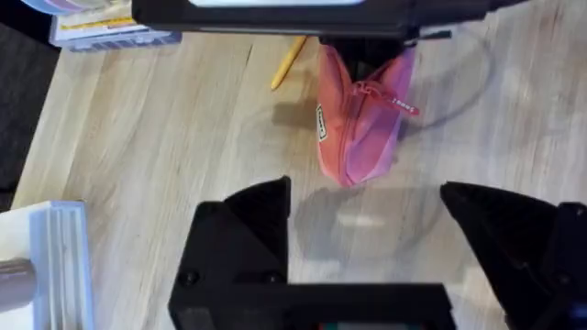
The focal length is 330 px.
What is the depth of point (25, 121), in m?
1.71
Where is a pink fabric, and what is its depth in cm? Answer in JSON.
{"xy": [361, 106], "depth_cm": 30.7}
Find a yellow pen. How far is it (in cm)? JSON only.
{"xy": [298, 46], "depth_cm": 41.7}
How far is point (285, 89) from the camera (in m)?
0.42
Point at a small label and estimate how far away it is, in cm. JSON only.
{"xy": [323, 136], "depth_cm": 34.4}
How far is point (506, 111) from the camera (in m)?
0.35
